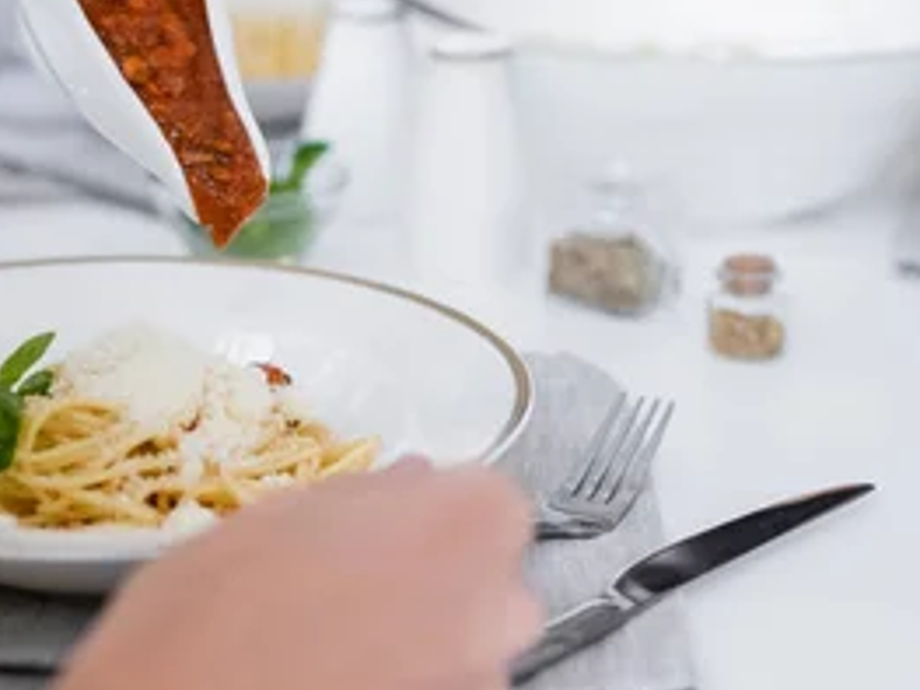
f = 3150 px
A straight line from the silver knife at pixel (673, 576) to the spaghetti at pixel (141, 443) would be 0.17 metres long.
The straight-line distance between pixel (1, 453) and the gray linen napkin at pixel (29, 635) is 0.07 metres.
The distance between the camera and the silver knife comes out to 0.97 metres.
